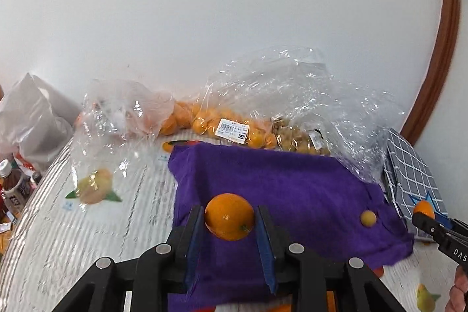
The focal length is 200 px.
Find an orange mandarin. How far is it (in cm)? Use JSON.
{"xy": [228, 216], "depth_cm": 10.9}
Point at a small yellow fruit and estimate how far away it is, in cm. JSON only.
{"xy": [368, 218], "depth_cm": 25.1}
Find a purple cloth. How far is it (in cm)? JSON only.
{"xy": [281, 187], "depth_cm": 30.4}
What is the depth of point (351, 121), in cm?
35.1
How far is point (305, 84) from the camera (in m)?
0.389
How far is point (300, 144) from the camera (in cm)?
38.0
